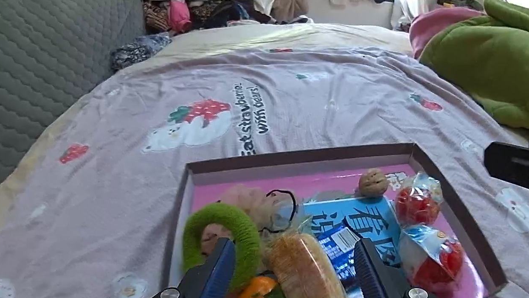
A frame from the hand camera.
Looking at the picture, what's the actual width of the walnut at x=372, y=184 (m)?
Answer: 0.034
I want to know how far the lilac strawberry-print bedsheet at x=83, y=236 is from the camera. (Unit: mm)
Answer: 232
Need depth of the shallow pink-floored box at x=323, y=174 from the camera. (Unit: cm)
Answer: 32.4
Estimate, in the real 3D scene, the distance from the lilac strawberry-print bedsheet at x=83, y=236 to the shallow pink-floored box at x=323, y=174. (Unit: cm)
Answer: 31.4
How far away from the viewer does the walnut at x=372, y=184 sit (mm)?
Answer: 282
